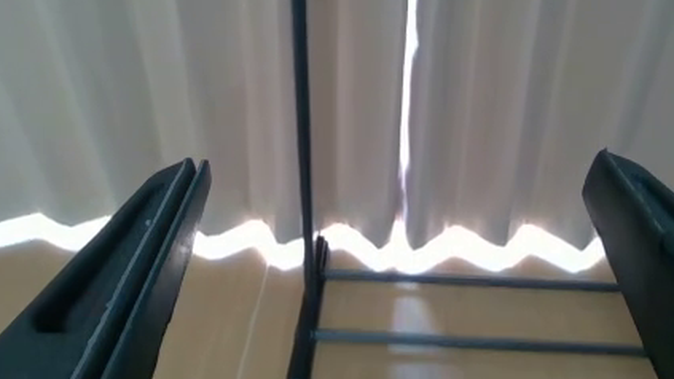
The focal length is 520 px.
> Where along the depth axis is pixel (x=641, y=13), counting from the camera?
82.0 cm
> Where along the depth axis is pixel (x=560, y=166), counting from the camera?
101.6 cm
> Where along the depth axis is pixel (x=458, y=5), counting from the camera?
85.6 cm
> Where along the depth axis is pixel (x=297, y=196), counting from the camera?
108.8 cm
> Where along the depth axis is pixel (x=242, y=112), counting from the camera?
103.3 cm
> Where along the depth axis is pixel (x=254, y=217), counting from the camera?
117.8 cm
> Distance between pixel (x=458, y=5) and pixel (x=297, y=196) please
48.7 cm
